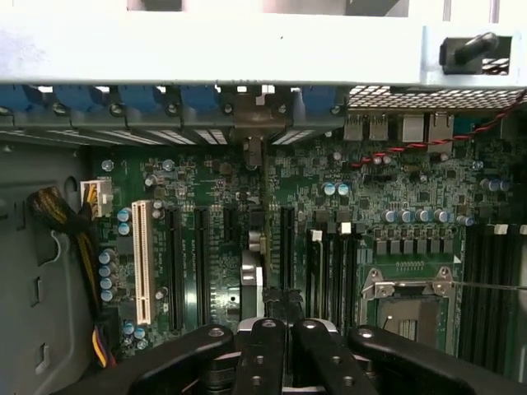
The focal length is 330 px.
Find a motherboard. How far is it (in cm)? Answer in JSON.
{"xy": [365, 242], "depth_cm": 24.3}
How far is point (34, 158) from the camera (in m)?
0.17
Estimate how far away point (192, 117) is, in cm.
12.0
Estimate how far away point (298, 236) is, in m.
0.24
